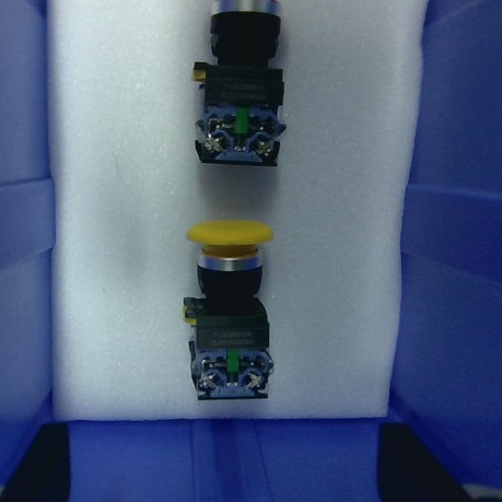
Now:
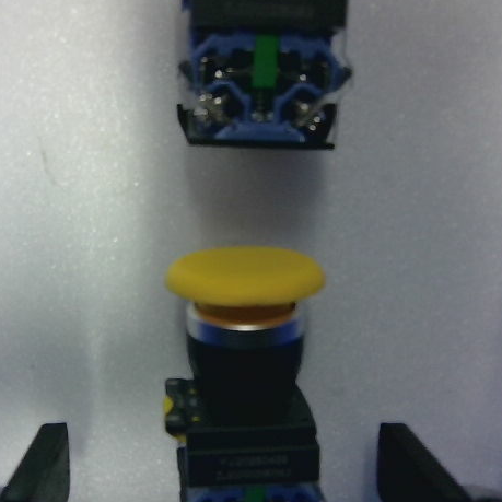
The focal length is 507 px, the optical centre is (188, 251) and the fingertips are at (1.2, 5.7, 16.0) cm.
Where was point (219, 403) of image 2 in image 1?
[214, 303]
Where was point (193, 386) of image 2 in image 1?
[199, 301]
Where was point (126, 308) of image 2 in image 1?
[161, 256]
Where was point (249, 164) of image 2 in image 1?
[233, 173]
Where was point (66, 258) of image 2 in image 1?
[126, 225]
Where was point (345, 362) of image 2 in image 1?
[290, 291]
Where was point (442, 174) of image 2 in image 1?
[347, 180]
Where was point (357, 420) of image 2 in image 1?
[297, 327]
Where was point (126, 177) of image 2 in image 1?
[163, 179]
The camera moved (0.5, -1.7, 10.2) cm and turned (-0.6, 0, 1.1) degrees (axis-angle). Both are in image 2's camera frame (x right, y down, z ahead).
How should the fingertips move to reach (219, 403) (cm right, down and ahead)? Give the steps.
Same point in image 1: (214, 303)
Lens distortion: small
Corrected for the turn = (214, 303) rotated by (0.6, 0, -1.1) degrees = (215, 297)
Parallax in y = 297 - 403 = -106 px
Pixels from centre = 297 - 251 = 46 px
Depth = (focal length * move down - pixels from centre * move ahead) / parallax = (507 * (-1.7) - 46 * 10.2) / (-106) = (-861.9 - 469.2) / (-106) = -1331.1 / (-106) = 12.6 cm
Right of the camera = (x - centre x) * depth / focal length = (219 - 188) * 12.6 / 507 = 0.8 cm
Down from the camera = (y - centre y) * depth / focal length = (403 - 251) * 12.6 / 507 = 3.8 cm
Offset = (right, down, depth) - fingertips = (0.8, 3.8, 12.6) - (1.2, 5.7, 16.0) = (-0.4, -1.9, -3.4) cm
Between the fingers? no
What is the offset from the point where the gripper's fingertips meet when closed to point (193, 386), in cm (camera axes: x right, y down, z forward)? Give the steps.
Same point in image 1: (199, 301)
Lens distortion: small
Corrected for the turn = (199, 301) rotated by (0.6, 0, -1.1) degrees = (200, 295)
Parallax in y = 295 - 386 = -91 px
Pixels from centre = 295 - 251 = 44 px
Depth = (focal length * move down - pixels from centre * move ahead) / parallax = (507 * (-1.7) - 44 * 10.2) / (-91) = (-861.9 - 448.8) / (-91) = -1310.7 / (-91) = 14.4 cm
Right of the camera = (x - centre x) * depth / focal length = (193 - 188) * 14.4 / 507 = 0.1 cm
Down from the camera = (y - centre y) * depth / focal length = (386 - 251) * 14.4 / 507 = 3.8 cm
Offset = (right, down, depth) - fingertips = (0.1, 3.8, 14.4) - (1.2, 5.7, 16.0) = (-1.1, -1.9, -1.6) cm
Between the fingers? no
